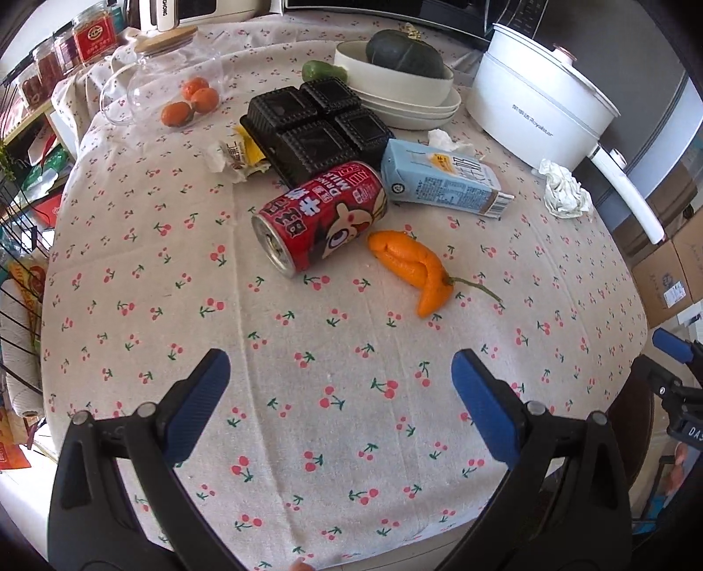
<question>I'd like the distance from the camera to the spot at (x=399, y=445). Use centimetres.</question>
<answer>14.4 cm</answer>
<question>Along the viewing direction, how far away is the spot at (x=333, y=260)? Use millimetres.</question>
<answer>198 mm</answer>
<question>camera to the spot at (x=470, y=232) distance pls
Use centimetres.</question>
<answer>22.0 cm</answer>
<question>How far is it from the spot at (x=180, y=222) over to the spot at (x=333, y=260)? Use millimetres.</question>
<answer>134 mm</answer>
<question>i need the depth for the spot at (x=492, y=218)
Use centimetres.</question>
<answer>23.5 cm</answer>
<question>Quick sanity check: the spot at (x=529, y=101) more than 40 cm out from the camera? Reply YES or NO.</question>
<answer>NO</answer>
